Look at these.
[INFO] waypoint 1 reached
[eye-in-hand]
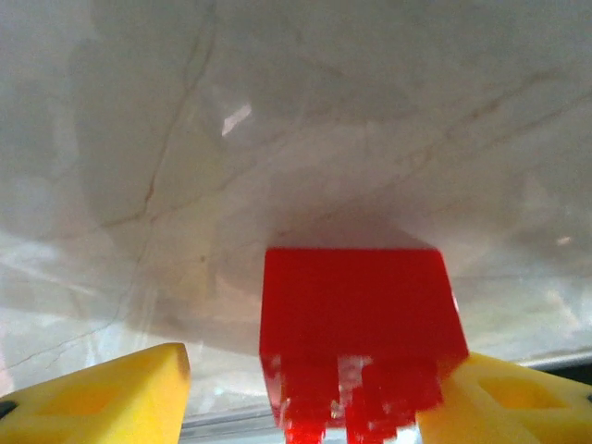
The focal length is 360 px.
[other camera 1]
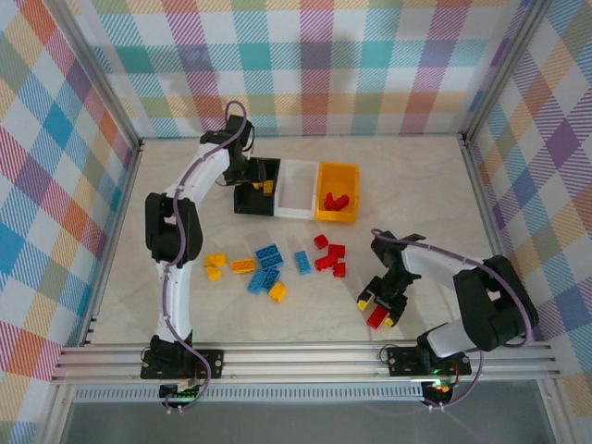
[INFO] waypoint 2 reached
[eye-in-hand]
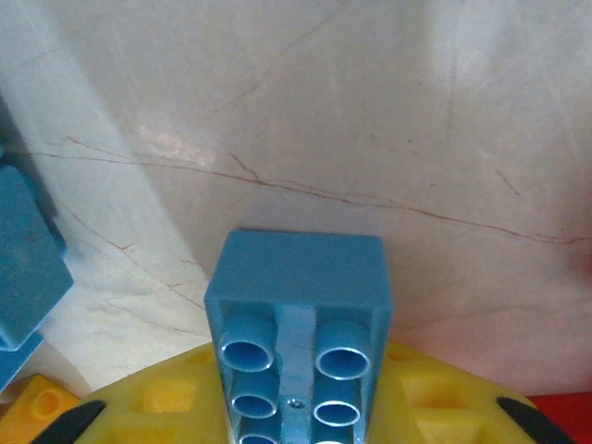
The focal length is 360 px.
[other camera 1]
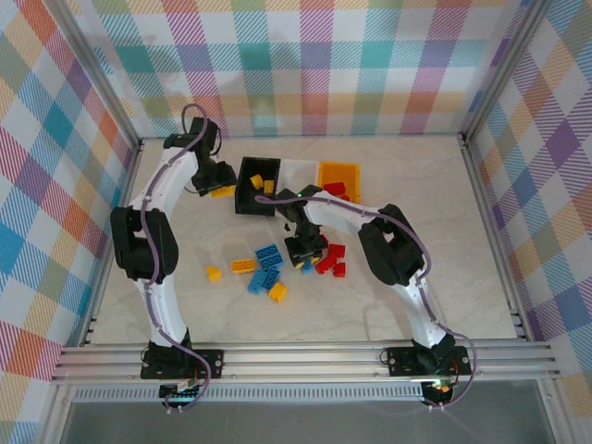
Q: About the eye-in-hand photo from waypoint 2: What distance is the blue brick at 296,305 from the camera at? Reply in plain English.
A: Roughly 6.1 centimeters from the viewpoint.
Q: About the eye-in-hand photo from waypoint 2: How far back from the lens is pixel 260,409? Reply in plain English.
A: Roughly 7.5 centimeters from the viewpoint.
